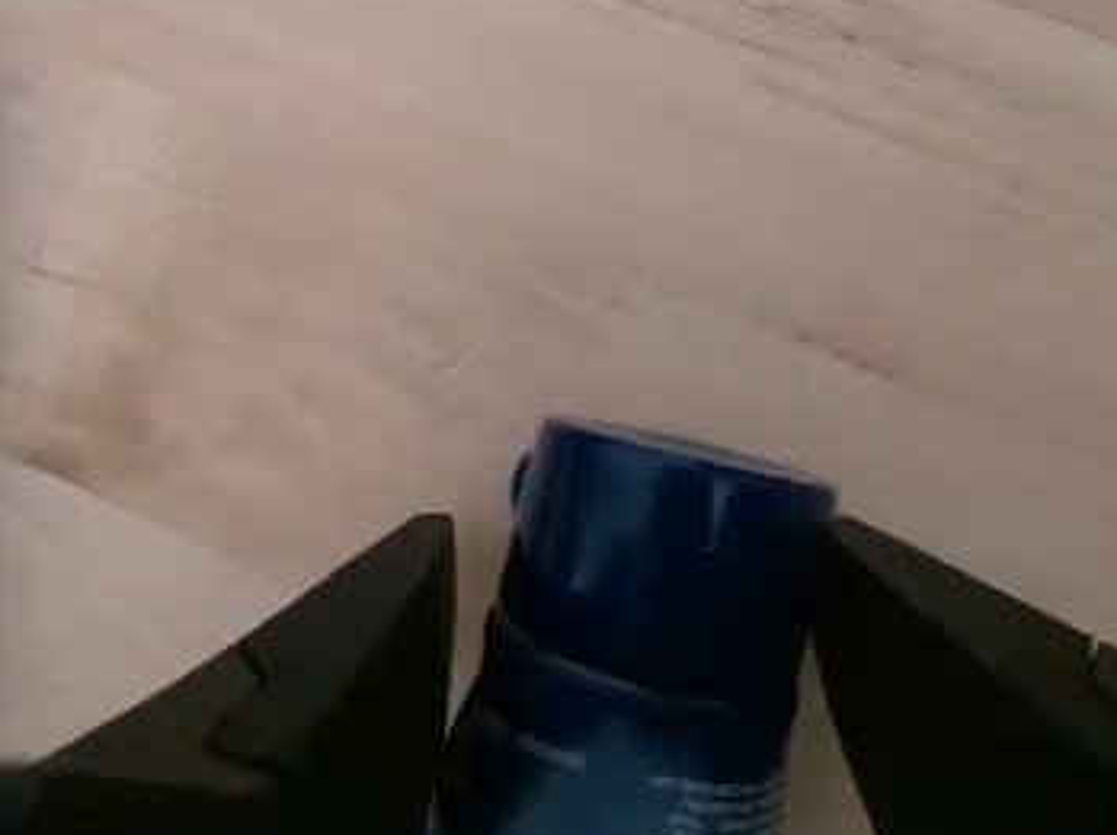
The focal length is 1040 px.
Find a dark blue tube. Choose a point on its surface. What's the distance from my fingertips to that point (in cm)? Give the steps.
Where the fingertips would meet: at (638, 570), depth ≈ 11.0 cm
Dark blue tube: at (638, 686), depth ≈ 9.1 cm
Forward = object depth - fingertip depth = 9.1 - 11.0 = -1.9 cm
Right of the fingertips ≈ -0.2 cm
Down from the fingertips ≈ 0.7 cm
Straight-line distance = √(forward² + right² + down²) = √((-1.9)² + (-0.2)² + 0.7²) = 2.0 cm
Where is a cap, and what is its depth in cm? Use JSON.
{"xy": [667, 497], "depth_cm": 9.2}
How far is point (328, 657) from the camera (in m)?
0.073
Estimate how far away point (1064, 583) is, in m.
0.110
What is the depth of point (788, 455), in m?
0.114
